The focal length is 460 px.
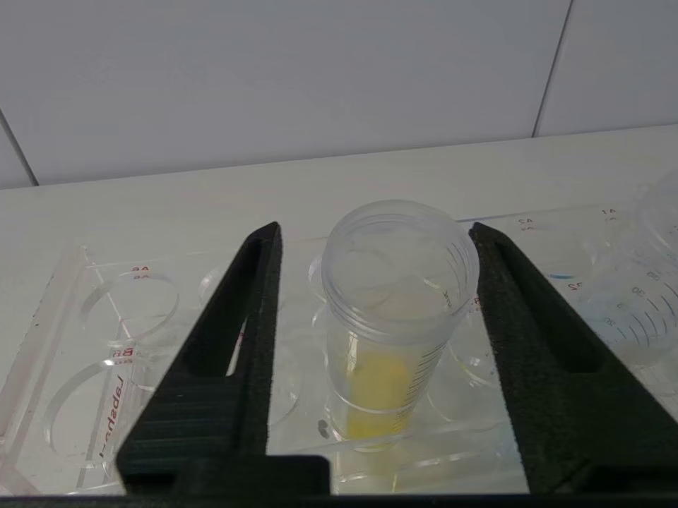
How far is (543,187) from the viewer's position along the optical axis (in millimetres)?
334

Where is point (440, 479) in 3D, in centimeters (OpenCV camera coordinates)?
(4.0, 9.0, 18.1)

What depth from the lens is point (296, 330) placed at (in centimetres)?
23.3

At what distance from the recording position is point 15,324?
24.1 centimetres

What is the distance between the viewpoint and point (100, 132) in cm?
32.4

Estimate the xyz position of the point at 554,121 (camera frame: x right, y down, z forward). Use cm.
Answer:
(18.5, -11.4, 38.8)

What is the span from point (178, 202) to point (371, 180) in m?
0.140

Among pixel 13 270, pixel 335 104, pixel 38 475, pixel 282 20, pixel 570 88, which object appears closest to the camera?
pixel 38 475

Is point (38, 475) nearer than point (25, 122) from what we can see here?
Yes

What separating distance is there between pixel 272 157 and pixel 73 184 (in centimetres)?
14.9

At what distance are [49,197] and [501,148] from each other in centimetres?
34.9

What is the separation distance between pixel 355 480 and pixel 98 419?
0.117 m

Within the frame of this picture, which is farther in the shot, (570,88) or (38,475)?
(570,88)

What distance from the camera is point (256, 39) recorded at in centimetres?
30.3

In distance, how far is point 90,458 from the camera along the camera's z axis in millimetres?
188

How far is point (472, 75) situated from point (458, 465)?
0.924 feet

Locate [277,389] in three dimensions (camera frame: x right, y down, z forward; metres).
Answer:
(-0.028, 0.062, 0.209)

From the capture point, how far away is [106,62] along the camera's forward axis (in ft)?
0.969

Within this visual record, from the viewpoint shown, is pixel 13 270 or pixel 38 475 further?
pixel 13 270

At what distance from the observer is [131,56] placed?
0.296 meters

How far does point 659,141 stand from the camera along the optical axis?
386 mm

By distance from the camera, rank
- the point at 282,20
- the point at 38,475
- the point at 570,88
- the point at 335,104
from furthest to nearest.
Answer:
the point at 570,88, the point at 335,104, the point at 282,20, the point at 38,475

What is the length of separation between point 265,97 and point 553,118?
9.56 inches
